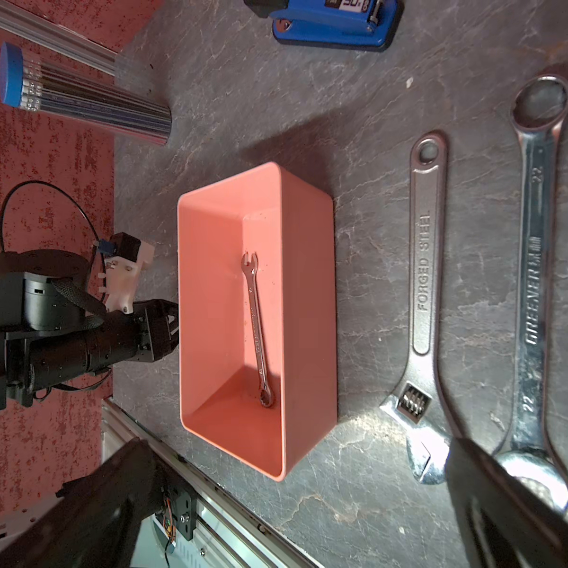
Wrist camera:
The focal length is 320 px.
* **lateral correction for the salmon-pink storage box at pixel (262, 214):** left
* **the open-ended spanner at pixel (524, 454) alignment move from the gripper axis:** right by 0.151 m, down by 0.101 m
